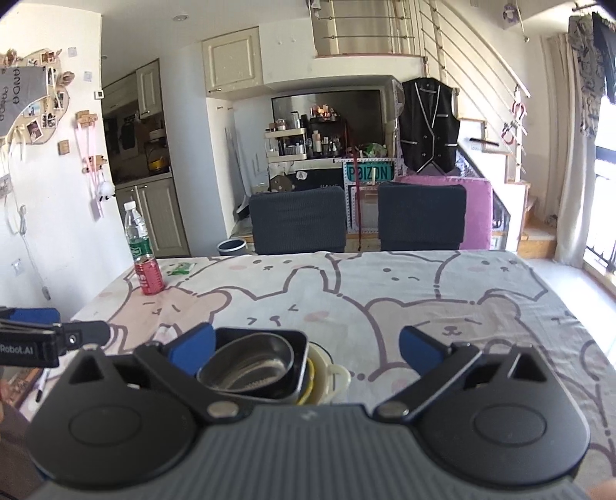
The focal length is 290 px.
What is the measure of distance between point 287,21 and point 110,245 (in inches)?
75.79

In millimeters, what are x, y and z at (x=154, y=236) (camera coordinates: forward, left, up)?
(2583, 1537, 247)

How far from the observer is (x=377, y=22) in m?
1.882

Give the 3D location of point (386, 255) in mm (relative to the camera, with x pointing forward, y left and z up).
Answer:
(743, -210, 14)

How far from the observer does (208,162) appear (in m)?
2.155

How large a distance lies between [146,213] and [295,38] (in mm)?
2066

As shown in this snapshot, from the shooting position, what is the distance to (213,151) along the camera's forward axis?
6.989 feet

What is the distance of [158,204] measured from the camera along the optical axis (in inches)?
94.99

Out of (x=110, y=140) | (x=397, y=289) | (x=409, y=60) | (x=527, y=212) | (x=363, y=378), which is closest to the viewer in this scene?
(x=363, y=378)

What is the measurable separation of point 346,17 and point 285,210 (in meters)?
2.024

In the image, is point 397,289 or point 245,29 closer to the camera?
point 397,289

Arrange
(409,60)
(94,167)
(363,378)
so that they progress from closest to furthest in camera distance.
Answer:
(363,378)
(94,167)
(409,60)

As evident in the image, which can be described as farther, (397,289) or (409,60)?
(409,60)

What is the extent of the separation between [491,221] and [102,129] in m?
2.553

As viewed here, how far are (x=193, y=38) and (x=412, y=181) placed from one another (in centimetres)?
203.9

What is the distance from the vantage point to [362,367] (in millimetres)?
411

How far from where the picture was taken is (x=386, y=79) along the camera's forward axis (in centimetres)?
183.8

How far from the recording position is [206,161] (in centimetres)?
215.2

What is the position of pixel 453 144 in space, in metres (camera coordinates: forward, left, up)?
(1.773, -1.066, 0.854)

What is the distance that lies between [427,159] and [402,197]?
40.15 inches

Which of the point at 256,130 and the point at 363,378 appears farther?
the point at 256,130

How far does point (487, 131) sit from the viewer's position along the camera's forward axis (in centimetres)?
173.4

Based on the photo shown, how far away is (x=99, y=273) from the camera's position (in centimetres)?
110.1
